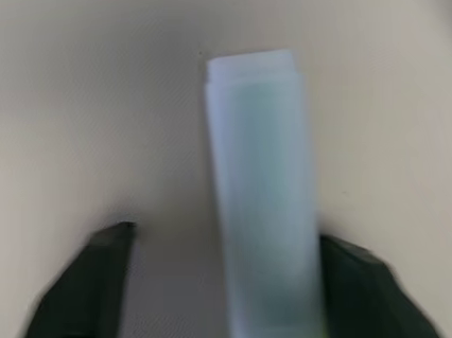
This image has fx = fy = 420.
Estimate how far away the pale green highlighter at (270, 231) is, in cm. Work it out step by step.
Physical span ≈ 2.4 cm
Opposite edges: (222, 237), (316, 227)
Apparent span = √((316 - 222)² + (237 - 227)²) = 95 px
Depth = focal length · physical span / apparent span = 420 · 2.4 / 95 = 10.6 cm
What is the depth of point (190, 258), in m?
0.111
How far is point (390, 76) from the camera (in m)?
0.106
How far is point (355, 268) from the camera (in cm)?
9.4
